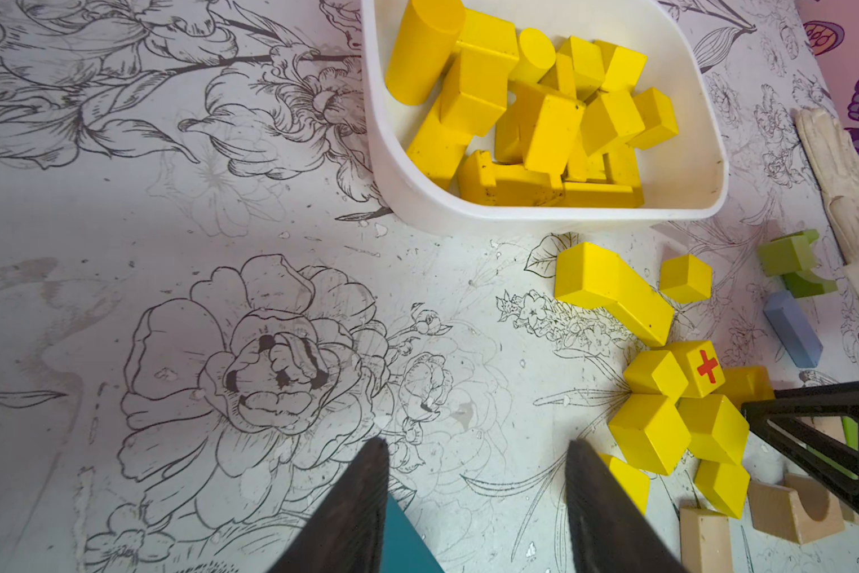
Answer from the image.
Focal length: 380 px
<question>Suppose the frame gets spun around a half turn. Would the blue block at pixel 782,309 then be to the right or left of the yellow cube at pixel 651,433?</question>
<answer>left</answer>
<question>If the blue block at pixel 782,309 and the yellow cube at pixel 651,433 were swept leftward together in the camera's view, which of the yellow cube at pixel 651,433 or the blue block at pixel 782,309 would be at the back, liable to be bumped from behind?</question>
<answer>the blue block</answer>
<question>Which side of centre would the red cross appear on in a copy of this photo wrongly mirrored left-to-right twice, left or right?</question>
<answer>right</answer>
